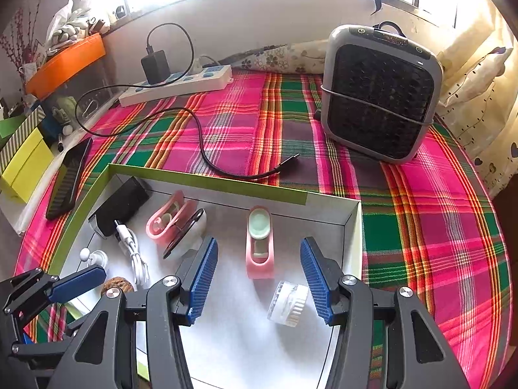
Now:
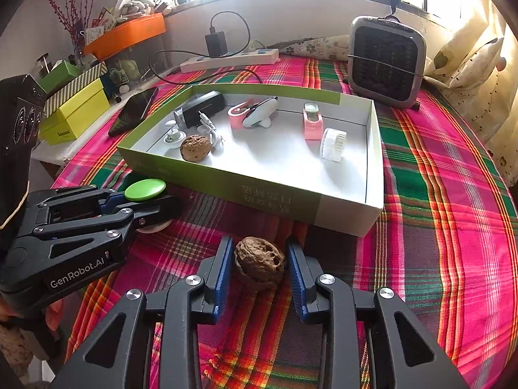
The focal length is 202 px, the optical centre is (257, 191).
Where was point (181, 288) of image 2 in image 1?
on the gripper
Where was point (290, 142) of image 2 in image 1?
[231, 281]
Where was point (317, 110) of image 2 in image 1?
[267, 231]
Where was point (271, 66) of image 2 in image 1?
[220, 94]
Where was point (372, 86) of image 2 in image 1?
[357, 138]
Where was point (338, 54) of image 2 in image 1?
[307, 67]
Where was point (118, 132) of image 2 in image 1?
[54, 215]
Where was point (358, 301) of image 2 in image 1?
on the gripper
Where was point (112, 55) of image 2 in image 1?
[49, 95]
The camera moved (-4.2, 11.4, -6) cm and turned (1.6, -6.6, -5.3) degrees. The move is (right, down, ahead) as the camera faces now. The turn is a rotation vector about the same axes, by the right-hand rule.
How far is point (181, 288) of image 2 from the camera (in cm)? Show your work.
Same point in image 1: it moves with the camera, so can't triangulate
Depth by eye: about 7.2 cm
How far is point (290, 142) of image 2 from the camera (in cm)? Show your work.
Same point in image 1: (231, 281)
Lens distortion: too large to triangulate
Depth by eye: about 19.2 cm
